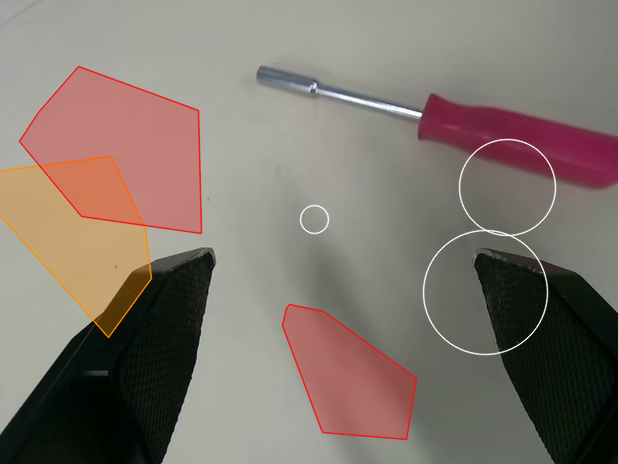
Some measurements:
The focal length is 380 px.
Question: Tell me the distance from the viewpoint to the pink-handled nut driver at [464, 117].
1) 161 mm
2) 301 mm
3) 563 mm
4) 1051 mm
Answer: 1) 161 mm

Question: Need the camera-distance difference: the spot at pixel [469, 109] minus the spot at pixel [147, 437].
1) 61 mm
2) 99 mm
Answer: 2) 99 mm

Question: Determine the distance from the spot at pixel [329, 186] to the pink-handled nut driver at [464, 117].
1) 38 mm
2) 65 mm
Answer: 2) 65 mm

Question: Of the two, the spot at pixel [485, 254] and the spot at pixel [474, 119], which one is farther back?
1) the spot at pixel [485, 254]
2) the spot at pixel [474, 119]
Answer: 2) the spot at pixel [474, 119]

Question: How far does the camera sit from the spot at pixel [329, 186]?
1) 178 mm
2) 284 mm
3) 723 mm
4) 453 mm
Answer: 1) 178 mm

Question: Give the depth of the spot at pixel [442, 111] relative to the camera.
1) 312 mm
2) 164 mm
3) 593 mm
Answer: 2) 164 mm

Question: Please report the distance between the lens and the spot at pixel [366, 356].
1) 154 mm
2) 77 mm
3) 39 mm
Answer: 1) 154 mm

